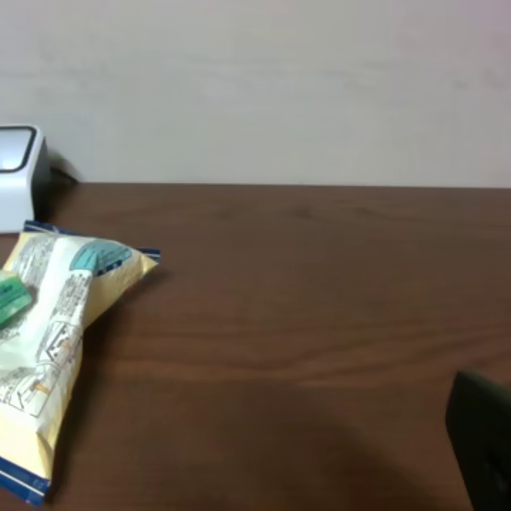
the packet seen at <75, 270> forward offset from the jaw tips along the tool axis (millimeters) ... 220
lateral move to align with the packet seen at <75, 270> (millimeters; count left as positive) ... 92
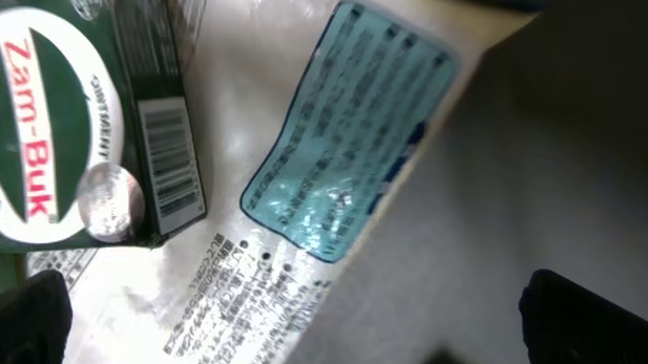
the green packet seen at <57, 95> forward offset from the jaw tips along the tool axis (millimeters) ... 30
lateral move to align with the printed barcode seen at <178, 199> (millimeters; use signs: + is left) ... 26
